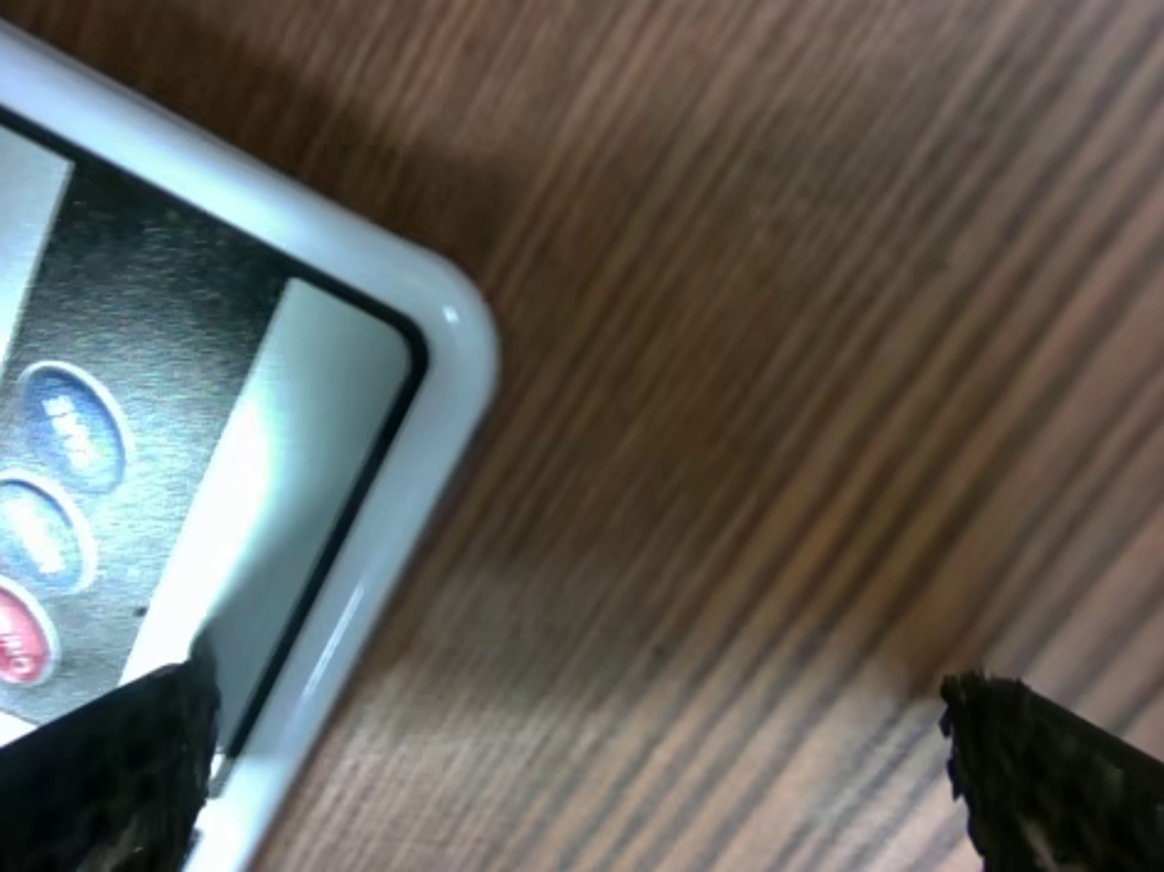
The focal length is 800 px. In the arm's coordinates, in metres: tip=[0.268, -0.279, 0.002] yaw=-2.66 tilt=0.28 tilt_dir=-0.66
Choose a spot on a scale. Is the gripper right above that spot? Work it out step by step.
Scale: pixel (153, 369)
Going straight down, the gripper lands at: (606, 661)
Offset right in the image ≈ -0.047 m
Offset up in the image ≈ 0.042 m
Image right, in the arm's axes = (cos(yaw), sin(yaw)) = (cos(-2.66), sin(-2.66)) = (-0.886, -0.463)
Image up, in the arm's axes = (-sin(yaw), cos(yaw)) = (0.463, -0.886)
Move = offset right · image right + offset up · image up = -0.047 · (-0.886, -0.463) + 0.042 · (0.463, -0.886) = (0.061, -0.015) m
New position = tip + move = (0.268, -0.279) + (0.061, -0.015) = (0.329, -0.294) m
Length of the move = √(0.061² + (-0.015)²) = 0.063 m
Lined up (within 0.02 m)? 0.063 ≥ 0.02, so no
